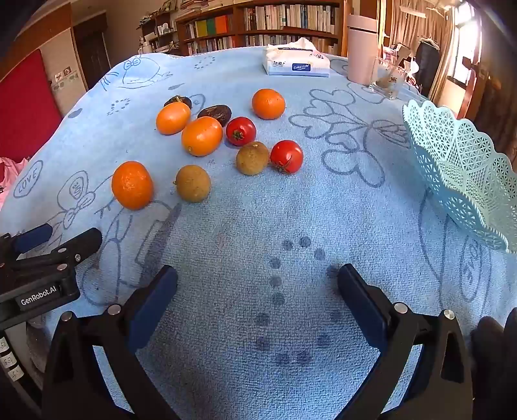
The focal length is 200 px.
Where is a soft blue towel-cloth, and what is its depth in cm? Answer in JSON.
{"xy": [257, 334], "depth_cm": 8.7}
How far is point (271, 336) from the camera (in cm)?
8.5
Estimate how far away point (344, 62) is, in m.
0.362
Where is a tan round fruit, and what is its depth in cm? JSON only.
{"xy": [252, 159], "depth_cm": 14.6}
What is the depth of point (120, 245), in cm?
12.1
